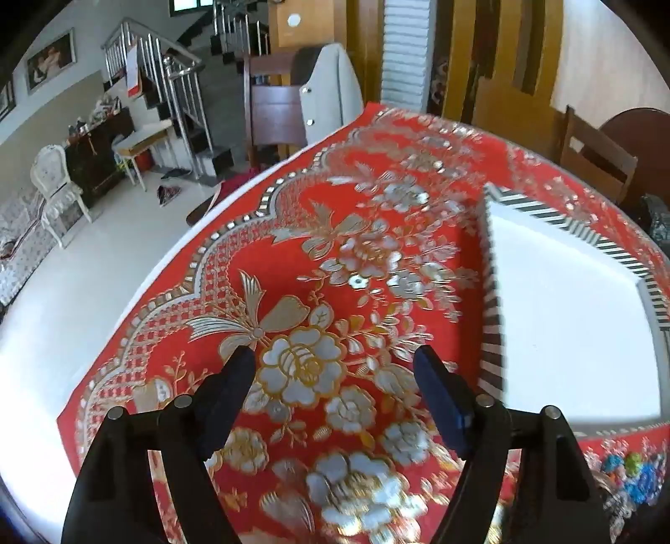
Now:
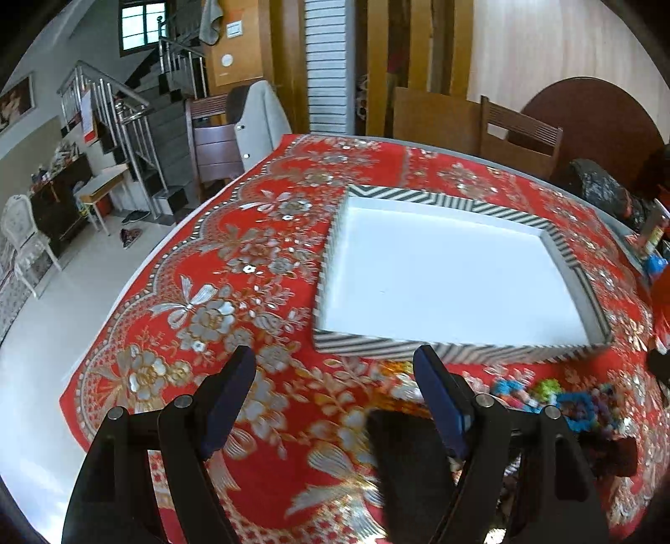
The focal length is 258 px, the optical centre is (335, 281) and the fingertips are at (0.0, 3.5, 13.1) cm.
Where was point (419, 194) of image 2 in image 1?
[555, 215]
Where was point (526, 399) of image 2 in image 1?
[622, 474]
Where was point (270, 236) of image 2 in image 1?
[382, 232]
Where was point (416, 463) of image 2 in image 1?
out of view
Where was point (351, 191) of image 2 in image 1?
[489, 193]
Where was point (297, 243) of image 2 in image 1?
[424, 251]
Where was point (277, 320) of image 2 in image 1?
[410, 380]
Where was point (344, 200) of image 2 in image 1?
[483, 203]
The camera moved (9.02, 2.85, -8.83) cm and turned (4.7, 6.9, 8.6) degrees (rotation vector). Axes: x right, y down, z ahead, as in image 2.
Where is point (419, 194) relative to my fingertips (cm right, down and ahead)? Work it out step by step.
In image 1: (555, 215)
Lens distortion: too large to triangulate
Estimated depth ≈ 31.9 cm
Right of the camera ≈ 11.3 cm
Down from the camera ≈ -11.7 cm
From the fingertips = (right, down, depth) - fingertips = (11.3, -11.7, 31.9) - (0.0, 3.5, 13.1) = (11.3, -15.2, 18.8) cm
Between the fingers? no
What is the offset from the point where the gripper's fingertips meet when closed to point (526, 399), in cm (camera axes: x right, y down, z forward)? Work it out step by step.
In image 1: (622, 474)
Lens distortion: too large to triangulate
Estimated depth ≈ 15.4 cm
Right of the camera ≈ 15.9 cm
Down from the camera ≈ 9.9 cm
From the fingertips = (right, down, depth) - fingertips = (15.9, 9.9, 15.4) - (0.0, 3.5, 13.1) = (15.9, 6.4, 2.3) cm
Between the fingers? no
